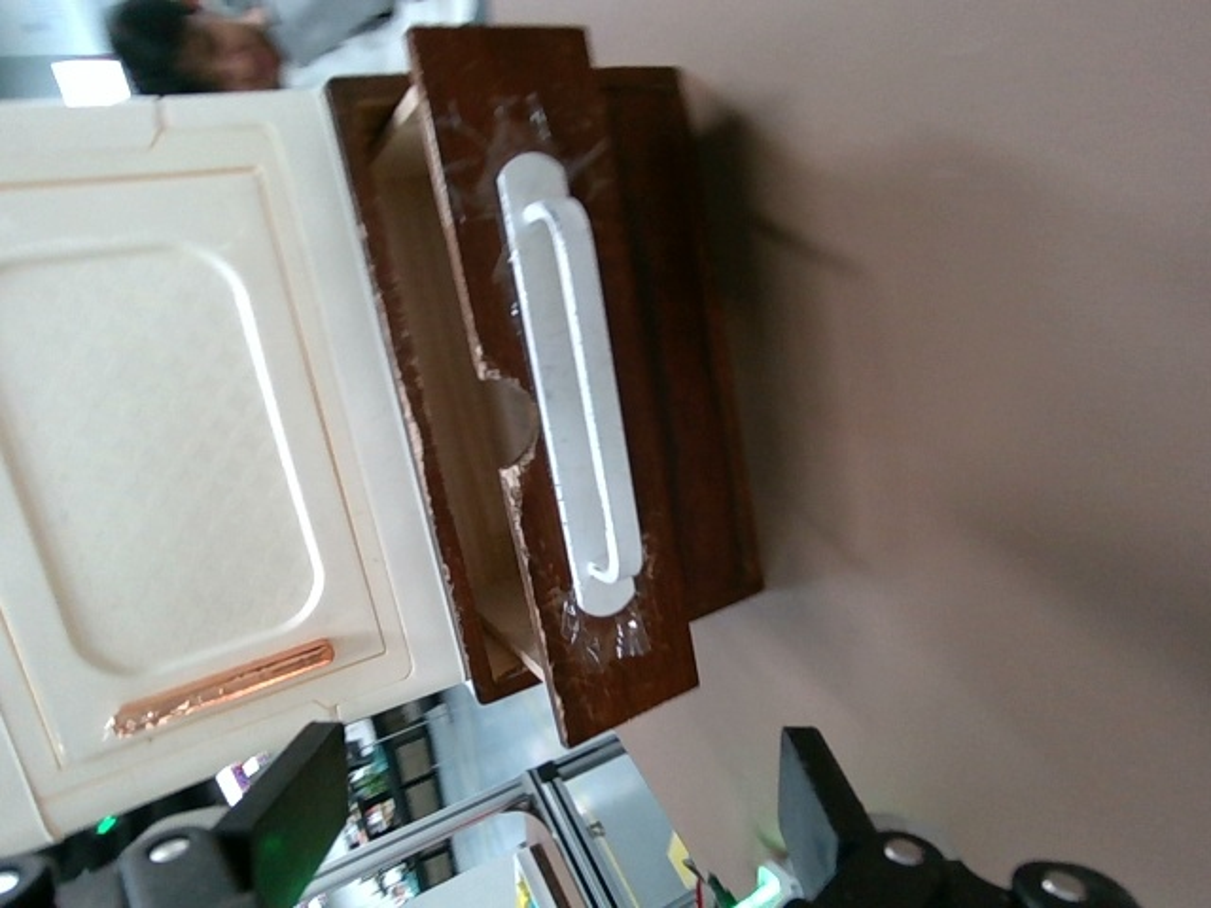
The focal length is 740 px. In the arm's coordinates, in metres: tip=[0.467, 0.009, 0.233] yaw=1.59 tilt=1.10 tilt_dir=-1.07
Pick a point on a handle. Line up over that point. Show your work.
Handle: at (578, 398)
Spot straight below the gripper: (1153, 421)
Error right in the picture ≈ -0.153 m
Error up in the picture ≈ -0.020 m, after correcting for the viewing angle (in raw pixels, the point is above the landing spot)
Picture right, in the arm's axes = (cos(yaw), sin(yaw)) = (cos(1.59), sin(1.59)) = (-0.019, 1.000)
Picture up, in the arm's axes = (-sin(yaw), cos(yaw)) = (-1.000, -0.019)
Move = error right · picture right + error up · picture up = -0.153 · (-0.019, 1.000) + (-0.020) · (-1.000, -0.019) = (0.023, -0.153) m
New position = tip + move = (0.467, 0.009) + (0.023, -0.153) = (0.490, -0.144) m
Distance to move = √(0.023² + (-0.153)²) = 0.155 m
Already lined up (within 0.02 m)? 0.155 ≥ 0.02, so no
